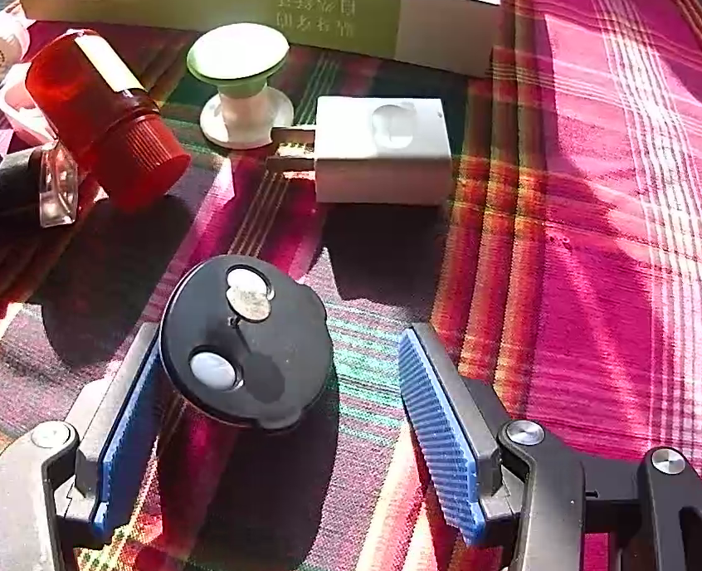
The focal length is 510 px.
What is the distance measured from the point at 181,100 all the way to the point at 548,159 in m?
0.137

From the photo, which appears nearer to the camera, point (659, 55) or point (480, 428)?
point (480, 428)

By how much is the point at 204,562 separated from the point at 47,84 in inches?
5.33

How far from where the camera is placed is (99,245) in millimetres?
143

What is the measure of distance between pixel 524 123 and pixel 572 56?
2.49 inches

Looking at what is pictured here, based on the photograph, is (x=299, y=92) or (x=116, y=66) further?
(x=299, y=92)

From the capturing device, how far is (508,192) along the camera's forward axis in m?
0.158

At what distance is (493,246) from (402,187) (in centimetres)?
3.3

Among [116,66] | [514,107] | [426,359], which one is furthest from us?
[514,107]

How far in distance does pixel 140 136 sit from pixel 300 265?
0.188 ft

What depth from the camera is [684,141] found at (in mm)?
176

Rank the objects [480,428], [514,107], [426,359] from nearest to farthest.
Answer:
[480,428], [426,359], [514,107]

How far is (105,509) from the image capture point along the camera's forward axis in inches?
2.61

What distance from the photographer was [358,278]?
5.60 inches

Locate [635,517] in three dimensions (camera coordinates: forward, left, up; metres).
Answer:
(0.070, -0.049, -0.040)

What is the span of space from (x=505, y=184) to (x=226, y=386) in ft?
0.359

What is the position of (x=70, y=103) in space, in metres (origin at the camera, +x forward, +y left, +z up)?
(0.121, 0.078, 0.050)

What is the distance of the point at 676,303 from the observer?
0.457 feet

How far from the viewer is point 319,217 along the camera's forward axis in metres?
0.152

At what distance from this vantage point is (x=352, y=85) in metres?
0.183

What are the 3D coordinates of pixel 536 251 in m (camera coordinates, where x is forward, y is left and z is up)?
(0.148, -0.057, 0.009)

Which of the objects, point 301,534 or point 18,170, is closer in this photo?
point 301,534

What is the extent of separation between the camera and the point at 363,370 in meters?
0.129
